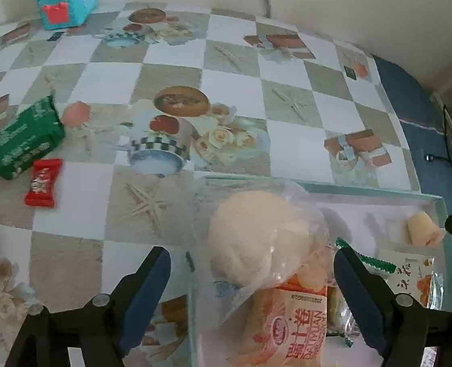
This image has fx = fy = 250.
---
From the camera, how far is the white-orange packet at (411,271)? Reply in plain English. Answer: The white-orange packet at (411,271) sits about 16.7 centimeters away.
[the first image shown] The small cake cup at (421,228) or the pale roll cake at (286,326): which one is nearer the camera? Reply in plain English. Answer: Going with the pale roll cake.
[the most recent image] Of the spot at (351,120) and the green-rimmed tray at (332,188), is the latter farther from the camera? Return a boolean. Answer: false
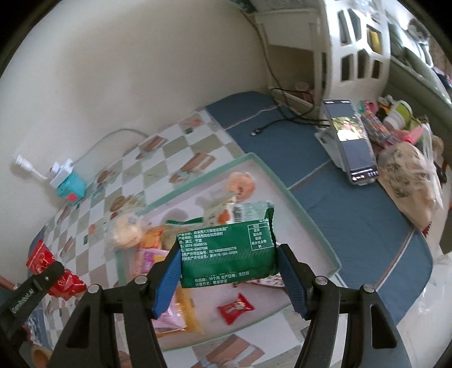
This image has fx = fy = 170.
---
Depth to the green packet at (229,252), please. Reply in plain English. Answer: I'd estimate 11.1 centimeters.
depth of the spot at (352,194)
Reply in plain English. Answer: Maybe 24.1 centimeters.
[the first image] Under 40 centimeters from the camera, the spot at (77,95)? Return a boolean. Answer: true
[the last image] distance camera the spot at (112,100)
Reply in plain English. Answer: Its depth is about 34.3 centimeters.
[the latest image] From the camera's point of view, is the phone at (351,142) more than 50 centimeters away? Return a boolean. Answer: false
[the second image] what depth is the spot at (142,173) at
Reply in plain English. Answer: Roughly 38.4 centimeters from the viewpoint.
